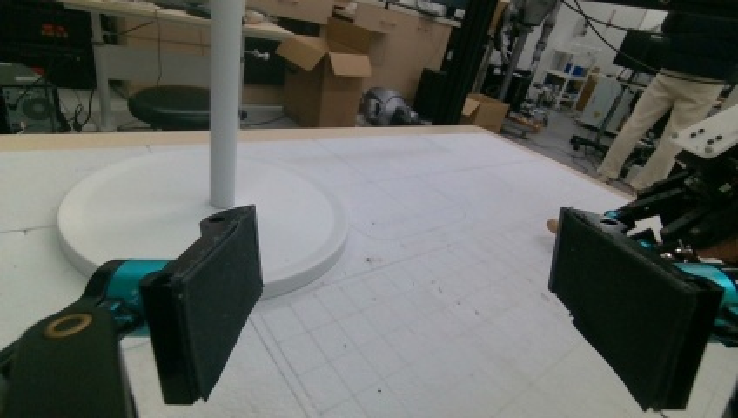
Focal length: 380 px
Q1. I need the actual distance from the white stand @ (225, 105) to the surface at (693, 70), not the on-screen one. In centimetres, please. Spell it out.
A1. two hundred eighty-nine centimetres

Q2. Which of the white stand @ (225, 105) and the surface at (444, 180) is the camera farther from?
A2. the surface at (444, 180)

Q3. please estimate depth for the surface at (122, 188)
In centimetres, please. Spell it out.
A3. thirty centimetres

Q4. Work out whether the surface at (615, 143) or the surface at (409, 86) is the more distant one.
A4. the surface at (409, 86)

Q5. Would the surface at (47, 141) be farther from the viewpoint than the surface at (178, 77)? (yes/no)
A5. no

Q6. The surface at (693, 70) — depth? In centimetres, please. Spell it out.
A6. two hundred twenty-one centimetres

